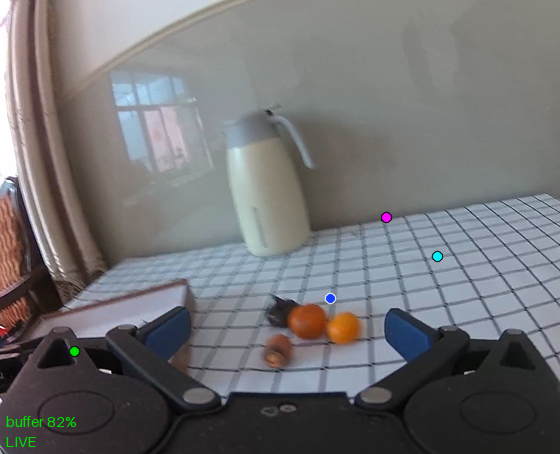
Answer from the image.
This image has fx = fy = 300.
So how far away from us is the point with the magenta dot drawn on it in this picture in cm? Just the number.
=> 62.0
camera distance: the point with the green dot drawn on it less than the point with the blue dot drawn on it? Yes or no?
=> yes
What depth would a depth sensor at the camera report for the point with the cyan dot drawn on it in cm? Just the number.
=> 41.9
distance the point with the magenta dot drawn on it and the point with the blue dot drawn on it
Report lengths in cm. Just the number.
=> 29.8
